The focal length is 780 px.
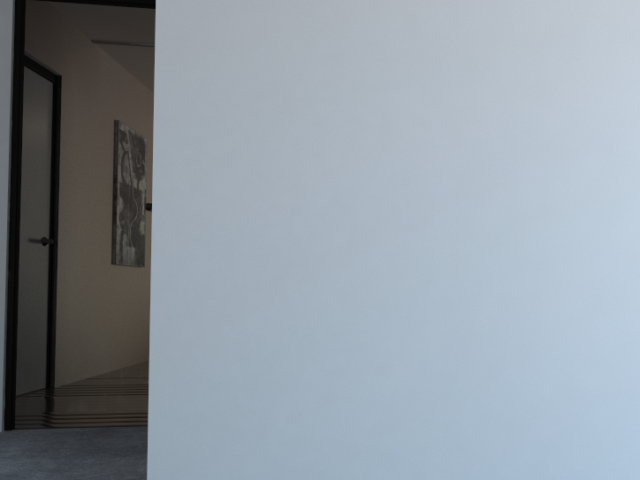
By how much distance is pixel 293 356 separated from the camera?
2.28 metres

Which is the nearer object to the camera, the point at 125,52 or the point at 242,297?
the point at 242,297

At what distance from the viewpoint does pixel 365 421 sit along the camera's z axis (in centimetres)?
225

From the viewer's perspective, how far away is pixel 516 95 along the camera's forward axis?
7.48ft

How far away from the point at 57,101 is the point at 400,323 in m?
3.97

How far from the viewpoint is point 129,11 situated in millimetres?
5371

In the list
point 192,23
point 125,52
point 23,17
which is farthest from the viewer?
point 125,52

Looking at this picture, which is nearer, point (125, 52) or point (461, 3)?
point (461, 3)

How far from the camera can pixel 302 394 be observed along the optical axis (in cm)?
227

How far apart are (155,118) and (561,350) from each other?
4.51 ft

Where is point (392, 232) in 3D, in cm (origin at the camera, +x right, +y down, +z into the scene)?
(22, -2, 228)

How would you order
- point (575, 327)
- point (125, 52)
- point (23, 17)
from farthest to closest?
point (125, 52)
point (23, 17)
point (575, 327)

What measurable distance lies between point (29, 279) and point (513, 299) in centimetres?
373

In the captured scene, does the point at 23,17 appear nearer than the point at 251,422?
No

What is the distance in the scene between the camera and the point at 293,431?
2.26 metres

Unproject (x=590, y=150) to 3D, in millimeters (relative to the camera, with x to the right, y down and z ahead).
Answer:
(805, -267, 2250)

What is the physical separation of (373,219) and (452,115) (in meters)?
0.39

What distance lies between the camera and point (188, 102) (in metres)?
2.35

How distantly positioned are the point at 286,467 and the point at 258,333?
1.29ft

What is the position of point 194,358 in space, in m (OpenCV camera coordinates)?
(-0.36, 0.34, 2.30)

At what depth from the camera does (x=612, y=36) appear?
89.3 inches

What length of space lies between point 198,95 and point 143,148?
497cm

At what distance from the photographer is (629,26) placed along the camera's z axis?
2265mm
